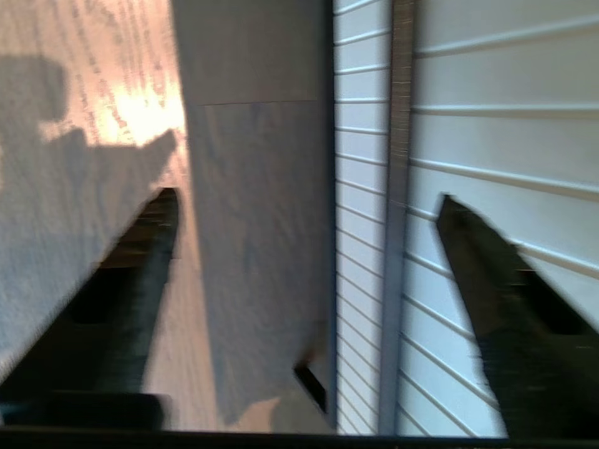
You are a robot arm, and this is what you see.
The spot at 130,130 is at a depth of 0.353m.
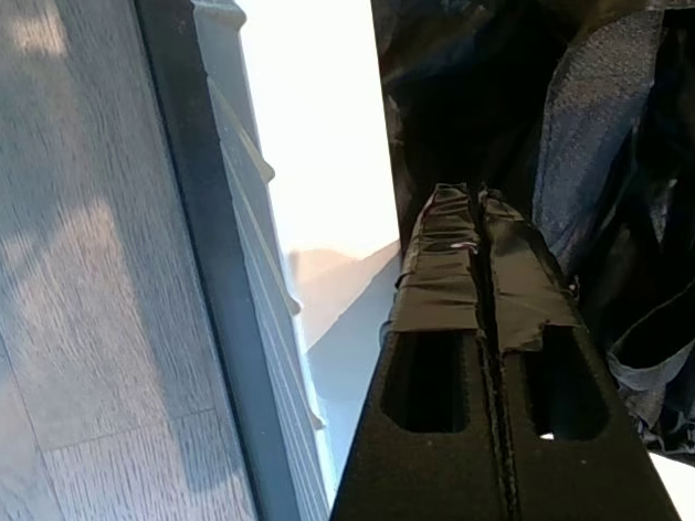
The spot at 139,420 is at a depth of 0.556m.
